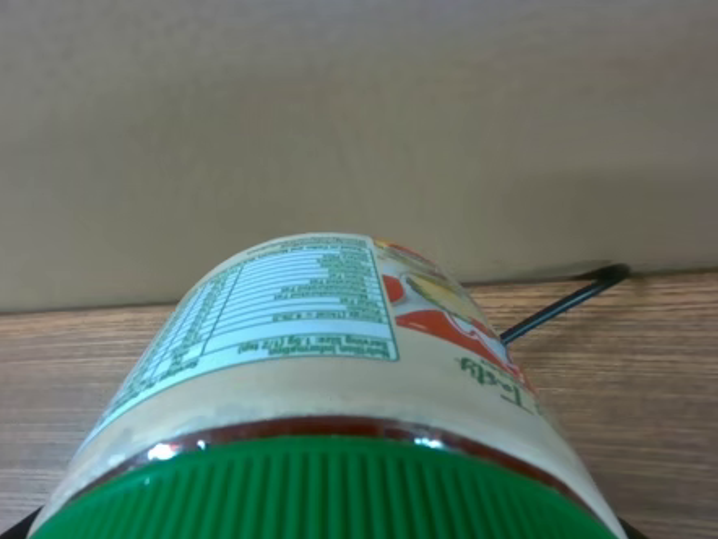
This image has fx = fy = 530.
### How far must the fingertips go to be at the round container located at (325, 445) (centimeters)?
4.0 centimeters in a straight line.

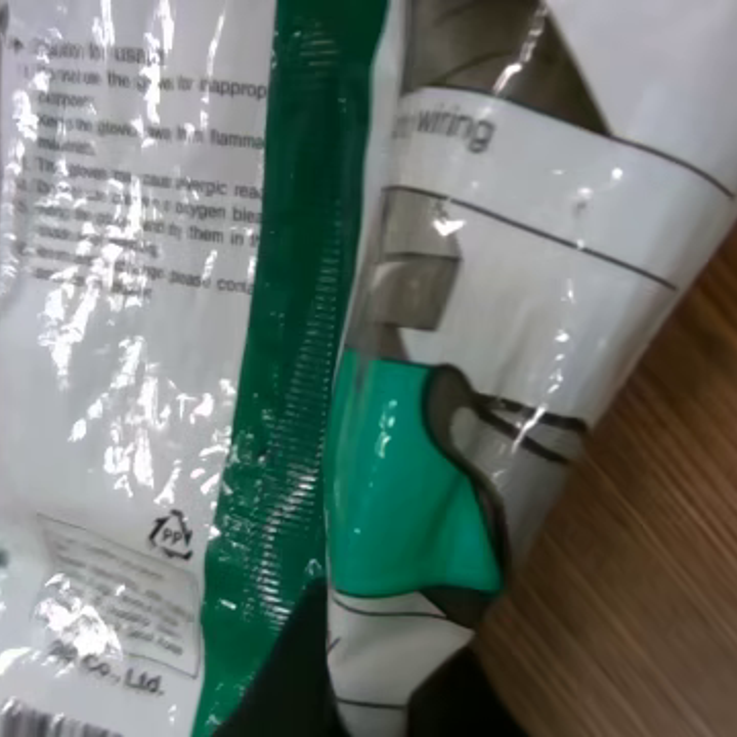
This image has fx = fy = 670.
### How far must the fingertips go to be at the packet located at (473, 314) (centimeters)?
5.1 centimeters in a straight line.

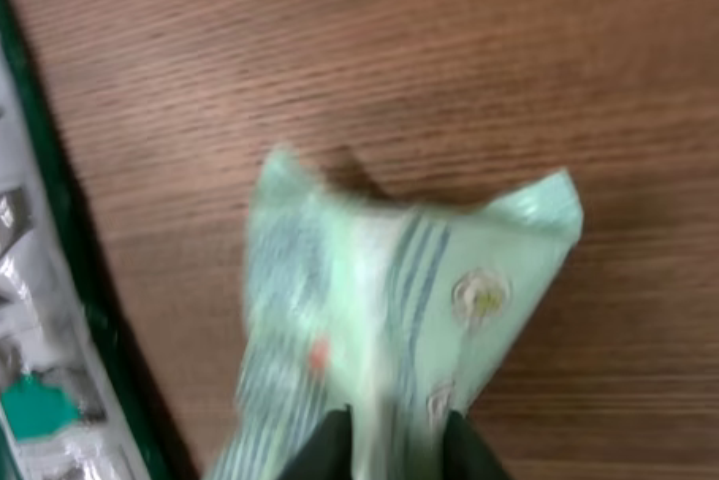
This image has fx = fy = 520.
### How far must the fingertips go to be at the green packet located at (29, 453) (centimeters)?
16.0 centimeters in a straight line.

